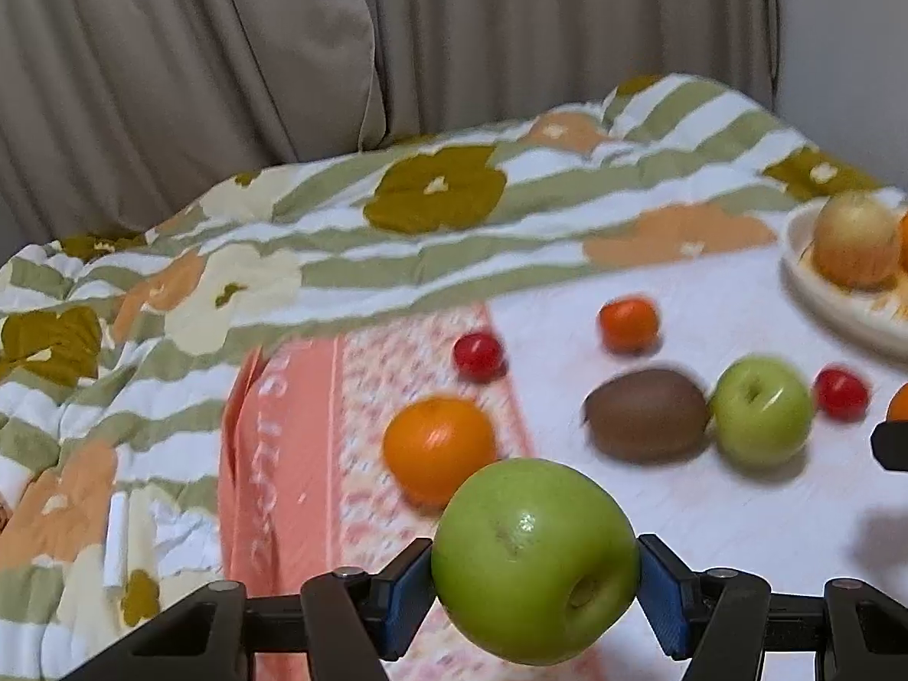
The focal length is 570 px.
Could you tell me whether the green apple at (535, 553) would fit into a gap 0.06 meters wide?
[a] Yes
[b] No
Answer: a
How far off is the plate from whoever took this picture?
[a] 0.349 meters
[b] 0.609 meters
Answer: a
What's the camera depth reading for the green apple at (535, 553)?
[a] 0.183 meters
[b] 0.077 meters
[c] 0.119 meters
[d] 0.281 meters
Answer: c
